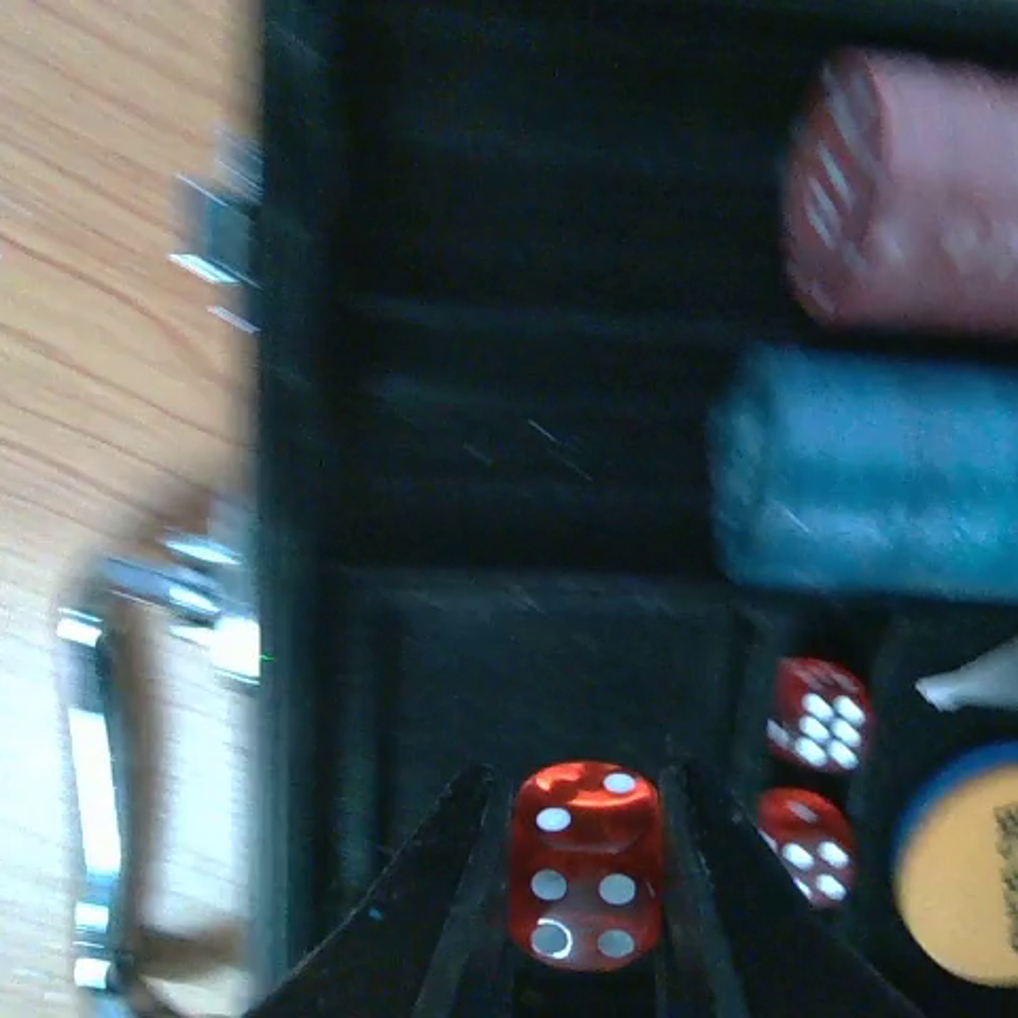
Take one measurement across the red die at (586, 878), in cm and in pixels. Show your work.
Physical size ≈ 2.1 cm
Endpoints: (586, 762), (586, 970)
Size in pixels = 970 − 762 = 208 px
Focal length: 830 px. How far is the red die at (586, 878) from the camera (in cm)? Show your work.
Distance = focal length × physical size ÷ size in pixels = 830 × 2.1 ÷ 208 = 8.4 cm
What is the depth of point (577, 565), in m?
0.14
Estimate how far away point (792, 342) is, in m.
0.15
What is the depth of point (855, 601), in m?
0.15
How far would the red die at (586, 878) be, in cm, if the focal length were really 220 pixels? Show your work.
Distance = focal length × physical size ÷ size in pixels = 220 × 2.1 ÷ 208 = 2.2 cm
